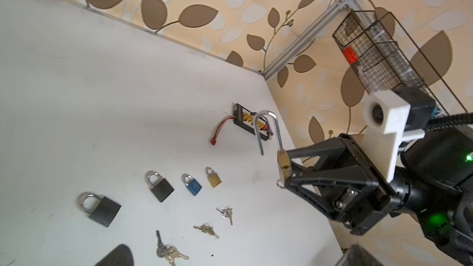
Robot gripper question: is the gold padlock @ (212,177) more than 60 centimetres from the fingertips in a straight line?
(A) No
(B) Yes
A
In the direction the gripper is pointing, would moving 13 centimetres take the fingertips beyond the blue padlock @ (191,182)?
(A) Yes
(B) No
B
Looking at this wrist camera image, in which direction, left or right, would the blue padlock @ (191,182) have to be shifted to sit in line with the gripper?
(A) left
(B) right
B
